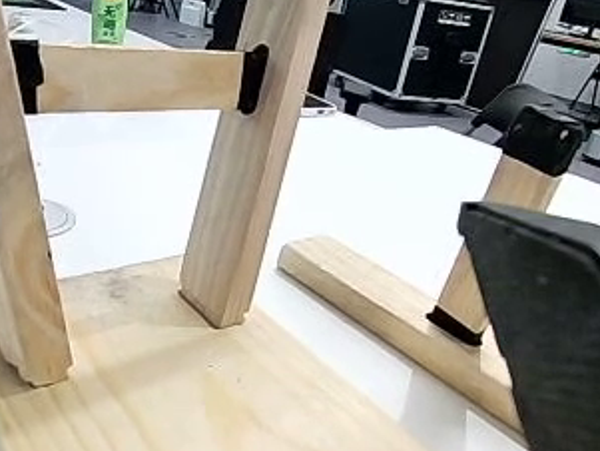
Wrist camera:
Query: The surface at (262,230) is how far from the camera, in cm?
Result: Its depth is about 27.4 cm.
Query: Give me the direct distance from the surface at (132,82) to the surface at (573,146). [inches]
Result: Looks like 7.4 in.
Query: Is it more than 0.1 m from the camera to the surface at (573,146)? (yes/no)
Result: yes
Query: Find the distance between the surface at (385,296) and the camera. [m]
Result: It's 0.357 m away.
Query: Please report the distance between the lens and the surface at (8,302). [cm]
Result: It's about 19.6 cm away.
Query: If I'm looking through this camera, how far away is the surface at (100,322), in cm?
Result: I'd say 25.8 cm.
